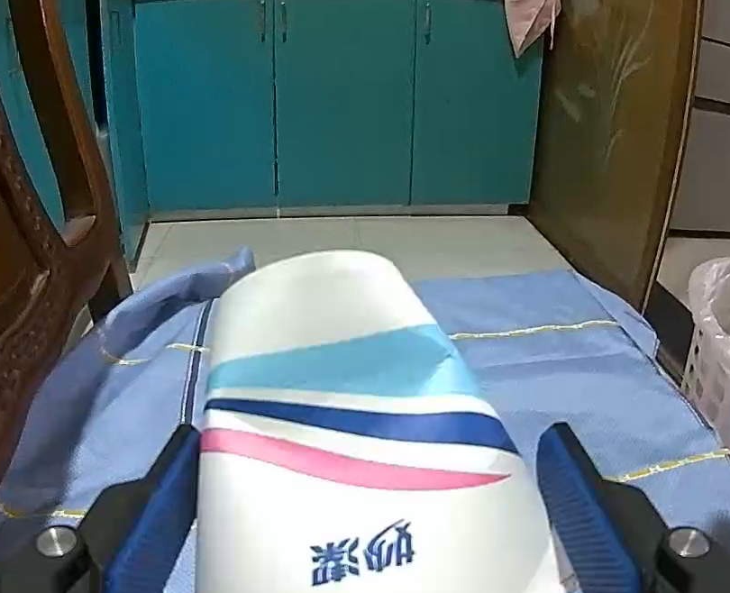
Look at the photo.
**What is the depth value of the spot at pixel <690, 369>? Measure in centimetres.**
Roughly 34.8 cm.

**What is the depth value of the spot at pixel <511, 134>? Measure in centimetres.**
Roughly 169.6 cm.

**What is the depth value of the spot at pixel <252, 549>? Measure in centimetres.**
Roughly 9.2 cm.

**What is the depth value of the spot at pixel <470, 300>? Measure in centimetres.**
Roughly 44.5 cm.

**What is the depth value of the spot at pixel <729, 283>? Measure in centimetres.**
Roughly 39.4 cm.

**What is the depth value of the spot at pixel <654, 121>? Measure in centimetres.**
Roughly 107.3 cm.

